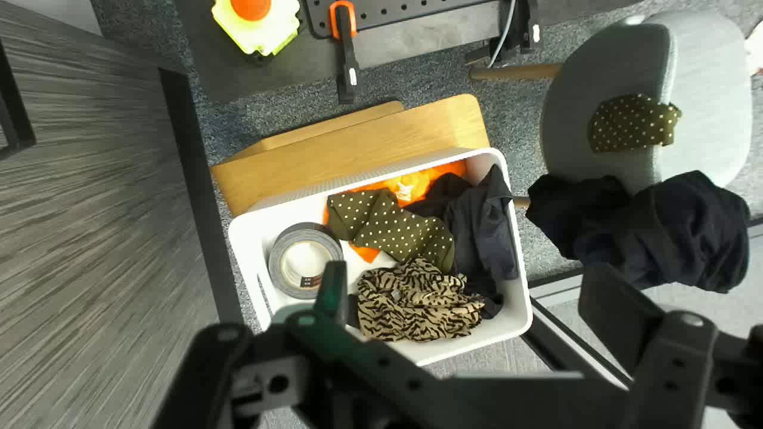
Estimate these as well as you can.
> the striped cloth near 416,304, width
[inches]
5.3 in
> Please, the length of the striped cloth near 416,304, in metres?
0.198 m
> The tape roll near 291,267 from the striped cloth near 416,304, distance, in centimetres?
21.8 cm
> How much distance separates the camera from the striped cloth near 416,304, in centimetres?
69.3 cm
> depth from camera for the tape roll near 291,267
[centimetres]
73.5 cm
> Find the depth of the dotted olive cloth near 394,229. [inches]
26.9 in
